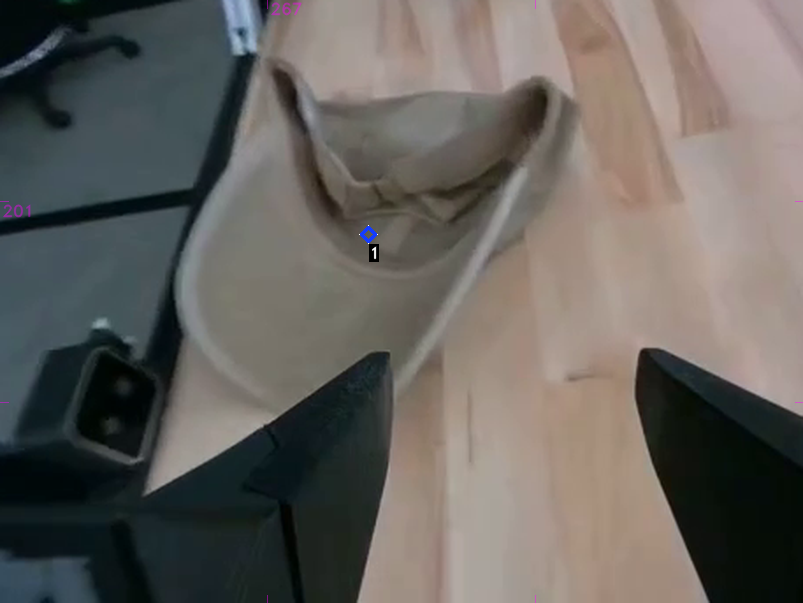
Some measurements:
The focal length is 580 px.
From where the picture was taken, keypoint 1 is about 319 mm away.
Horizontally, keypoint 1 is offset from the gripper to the left.
